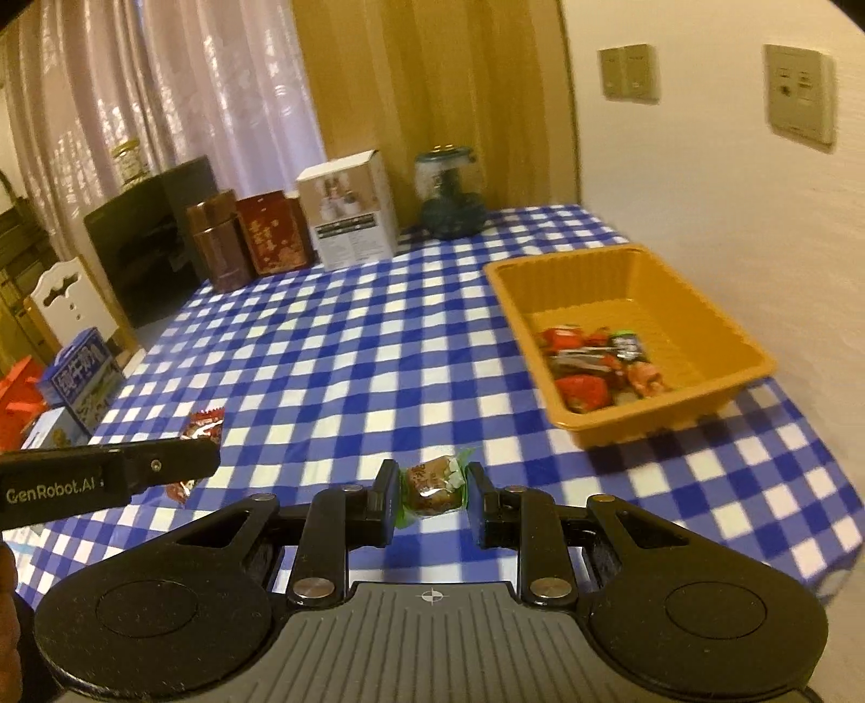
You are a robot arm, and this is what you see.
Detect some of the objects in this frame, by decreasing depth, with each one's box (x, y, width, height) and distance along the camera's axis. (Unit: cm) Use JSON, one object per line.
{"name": "red box", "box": [237, 191, 78, 85], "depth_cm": 69.5}
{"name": "brown metal canister", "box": [187, 190, 68, 103], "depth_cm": 67.3}
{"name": "white cardboard box", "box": [297, 150, 101, 120], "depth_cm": 63.3}
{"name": "beige curtain", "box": [294, 0, 284, 224], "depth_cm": 61.5}
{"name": "beige wall switch", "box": [598, 47, 27, 52], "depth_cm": 45.4}
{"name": "beige wall switch", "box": [623, 44, 35, 57], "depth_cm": 38.3}
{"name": "red candy wrapper", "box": [542, 325, 42, 29], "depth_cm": 37.9}
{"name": "yellow plastic basket", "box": [485, 244, 290, 204], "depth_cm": 33.6}
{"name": "red candy wrapper", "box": [555, 375, 55, 38], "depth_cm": 30.9}

